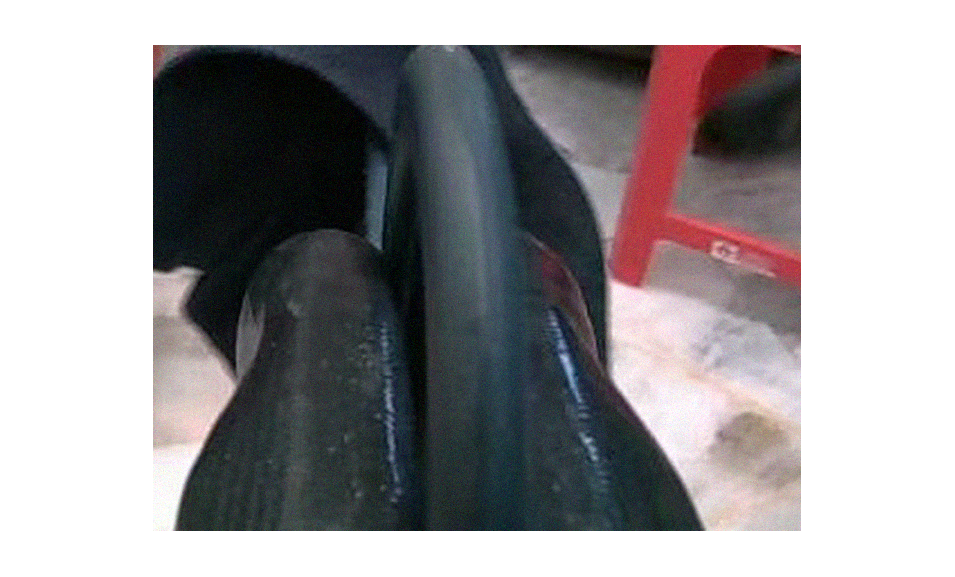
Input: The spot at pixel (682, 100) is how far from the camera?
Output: 109.7 centimeters
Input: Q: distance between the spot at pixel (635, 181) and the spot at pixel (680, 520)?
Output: 114.5 centimeters
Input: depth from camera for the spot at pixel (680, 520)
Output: 6.8 centimeters
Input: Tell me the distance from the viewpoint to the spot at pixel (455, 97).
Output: 6.7 centimeters
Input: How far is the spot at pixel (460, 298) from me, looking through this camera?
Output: 6.2 centimeters
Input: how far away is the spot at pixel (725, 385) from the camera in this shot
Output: 115.3 centimeters
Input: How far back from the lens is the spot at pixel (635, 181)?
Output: 118.7 centimeters
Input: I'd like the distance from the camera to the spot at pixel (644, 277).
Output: 127.6 centimeters
